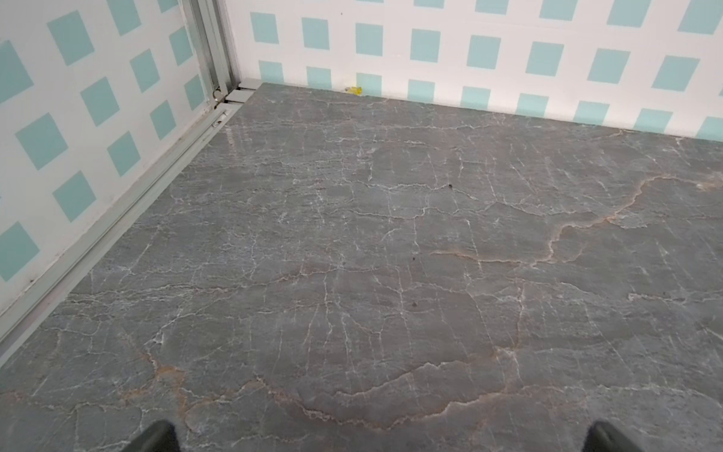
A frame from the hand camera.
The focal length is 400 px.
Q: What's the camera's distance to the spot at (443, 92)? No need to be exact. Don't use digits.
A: Four hundred forty-one millimetres
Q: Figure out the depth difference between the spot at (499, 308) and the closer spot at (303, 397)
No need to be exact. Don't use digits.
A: Thirty-three millimetres
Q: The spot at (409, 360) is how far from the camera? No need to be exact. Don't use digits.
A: Two hundred eighteen millimetres
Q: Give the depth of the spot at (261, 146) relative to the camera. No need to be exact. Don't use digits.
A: Three hundred fifty-nine millimetres
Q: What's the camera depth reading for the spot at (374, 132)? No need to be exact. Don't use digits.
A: Three hundred seventy-two millimetres
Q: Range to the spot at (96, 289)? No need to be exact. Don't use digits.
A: Two hundred fifty-six millimetres
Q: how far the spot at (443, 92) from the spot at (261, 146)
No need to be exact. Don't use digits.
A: Two hundred ten millimetres
